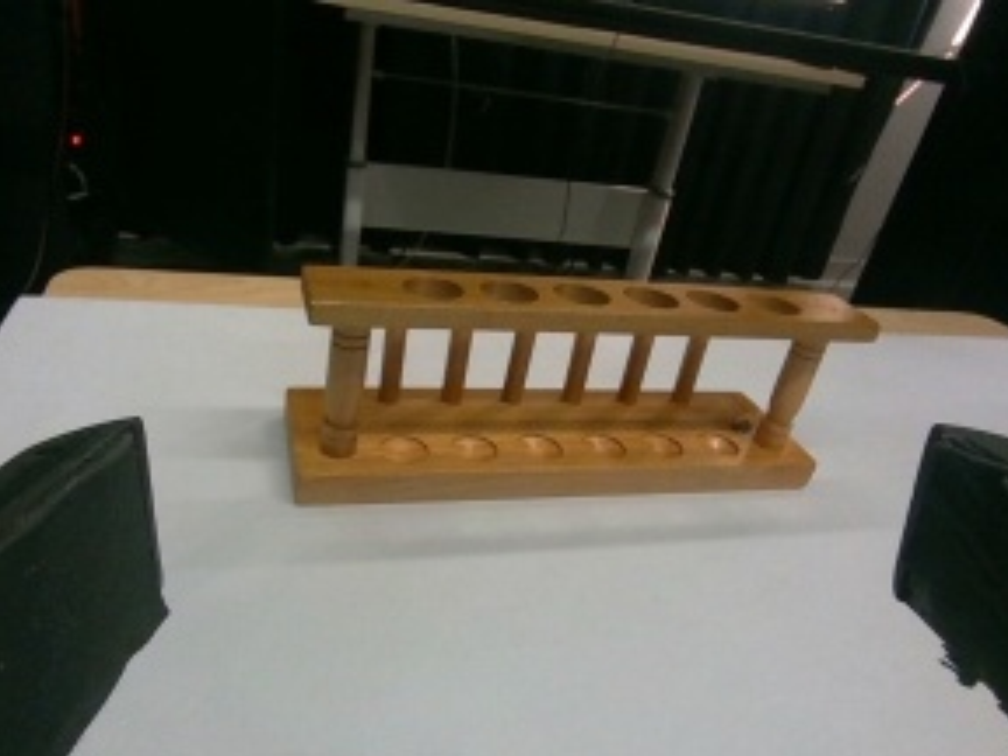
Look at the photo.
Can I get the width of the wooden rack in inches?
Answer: Somewhere near 3.6 inches.
